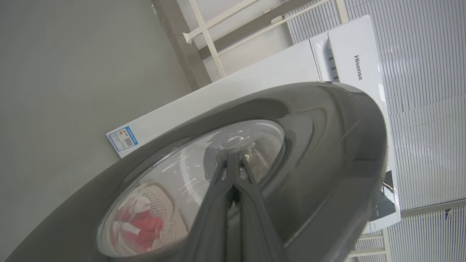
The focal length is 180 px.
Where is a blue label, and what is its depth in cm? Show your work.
Pixel: (123, 138)
Edges: (118, 130), (126, 149)
Span in the image = sqrt((126 - 118)^2 + (149 - 130)^2) = 21 px
Physical span: about 6.9 cm
Depth = focal length * physical span / span in the image = 180 * 6.9 / 21 = 59.1 cm
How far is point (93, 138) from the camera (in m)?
0.565
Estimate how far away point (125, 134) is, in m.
0.584
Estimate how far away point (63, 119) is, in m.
0.493
